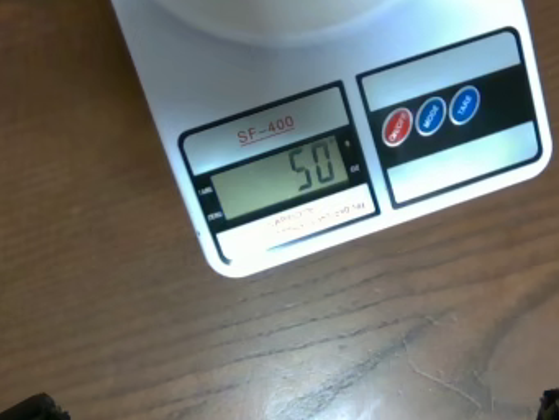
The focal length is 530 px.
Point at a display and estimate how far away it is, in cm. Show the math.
Position in the image: (304, 169)
Opposite edges: (219, 197), (342, 158)
Size in the image = sqrt((342 - 219)**2 + (197 - 158)**2) = 129 px
Actual size ~ 5.1 cm
Depth = focal length * actual size / size in the image = 530 * 5.1 / 129 = 21.0 cm
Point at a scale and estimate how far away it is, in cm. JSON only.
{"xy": [346, 104], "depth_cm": 20.7}
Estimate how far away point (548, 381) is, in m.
0.247
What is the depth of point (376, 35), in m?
0.203
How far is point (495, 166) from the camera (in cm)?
21.9
